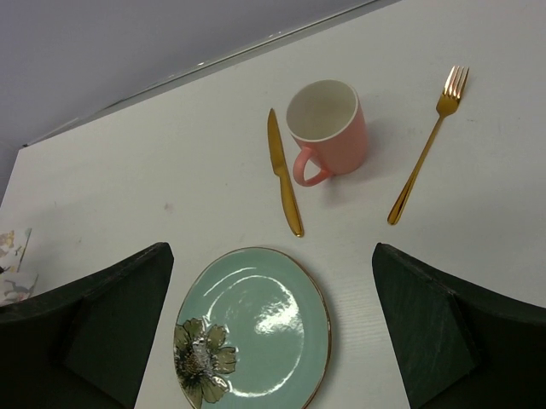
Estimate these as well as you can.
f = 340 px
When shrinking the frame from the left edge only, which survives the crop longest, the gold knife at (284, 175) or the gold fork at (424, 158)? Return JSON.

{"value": "the gold fork"}

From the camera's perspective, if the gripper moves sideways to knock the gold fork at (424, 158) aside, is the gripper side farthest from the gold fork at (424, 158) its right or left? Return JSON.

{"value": "left"}

